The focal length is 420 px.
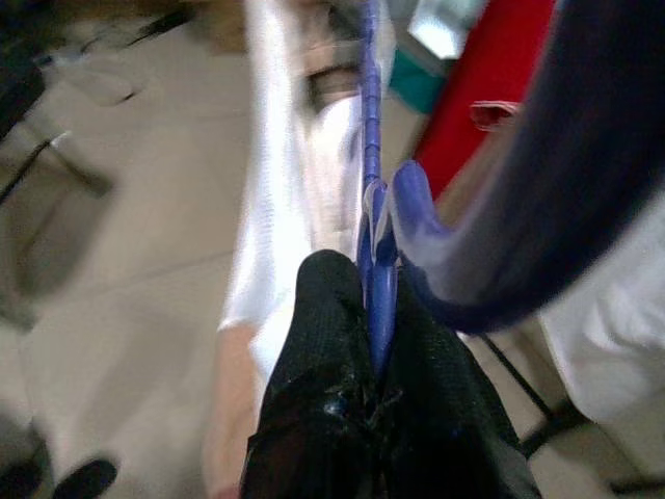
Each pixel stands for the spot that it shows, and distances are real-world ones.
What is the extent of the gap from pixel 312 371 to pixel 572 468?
1.06 m

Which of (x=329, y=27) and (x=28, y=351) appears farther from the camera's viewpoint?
(x=28, y=351)

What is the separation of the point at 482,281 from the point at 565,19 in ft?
0.10

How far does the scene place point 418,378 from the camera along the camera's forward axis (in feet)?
0.20

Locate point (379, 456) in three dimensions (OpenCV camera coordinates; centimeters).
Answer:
(0.6, 3.0, 5.9)

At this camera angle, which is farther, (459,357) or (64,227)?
(64,227)

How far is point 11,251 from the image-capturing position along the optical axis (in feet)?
2.99

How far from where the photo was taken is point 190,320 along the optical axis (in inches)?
35.08

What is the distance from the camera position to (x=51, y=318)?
851 millimetres

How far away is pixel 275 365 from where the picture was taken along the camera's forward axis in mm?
66

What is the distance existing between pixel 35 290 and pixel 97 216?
21.0cm

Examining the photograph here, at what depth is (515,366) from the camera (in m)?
1.00

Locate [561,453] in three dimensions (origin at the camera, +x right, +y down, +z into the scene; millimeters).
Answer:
(488, 447, 898)

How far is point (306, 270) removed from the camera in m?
0.08

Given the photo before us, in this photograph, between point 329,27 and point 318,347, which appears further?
point 329,27

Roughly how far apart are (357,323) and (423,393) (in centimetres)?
1.5

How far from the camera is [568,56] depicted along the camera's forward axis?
0.144ft

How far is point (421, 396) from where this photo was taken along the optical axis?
0.199 feet

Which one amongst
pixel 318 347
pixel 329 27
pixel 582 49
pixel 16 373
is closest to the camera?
pixel 582 49

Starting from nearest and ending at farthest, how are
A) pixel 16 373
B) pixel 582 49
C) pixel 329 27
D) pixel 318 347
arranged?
pixel 582 49 < pixel 318 347 < pixel 329 27 < pixel 16 373

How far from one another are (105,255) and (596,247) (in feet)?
3.44

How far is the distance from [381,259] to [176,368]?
86.5 centimetres

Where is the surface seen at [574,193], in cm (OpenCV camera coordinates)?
(2.6, -0.6, 4.5)
